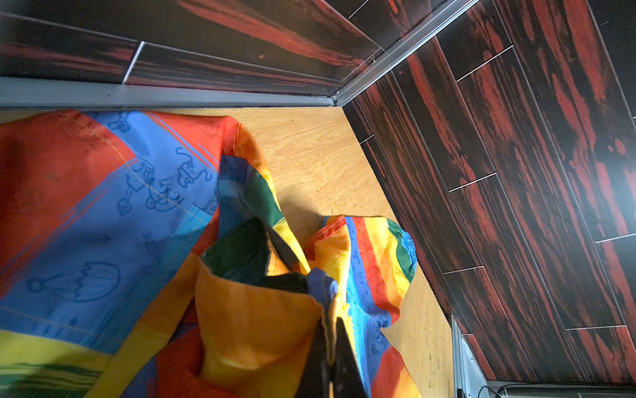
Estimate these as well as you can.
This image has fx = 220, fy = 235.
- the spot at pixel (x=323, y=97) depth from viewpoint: 58.8 cm.
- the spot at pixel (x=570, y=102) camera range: 46.7 cm.
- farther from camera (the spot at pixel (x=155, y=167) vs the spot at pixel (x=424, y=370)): The spot at pixel (x=424, y=370).
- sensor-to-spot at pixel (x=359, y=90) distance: 60.8 cm.
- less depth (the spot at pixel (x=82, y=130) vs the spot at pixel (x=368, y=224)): The spot at pixel (x=82, y=130).
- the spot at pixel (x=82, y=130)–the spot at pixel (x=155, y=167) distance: 4.5 cm.
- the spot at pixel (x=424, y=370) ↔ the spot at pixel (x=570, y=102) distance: 61.3 cm.
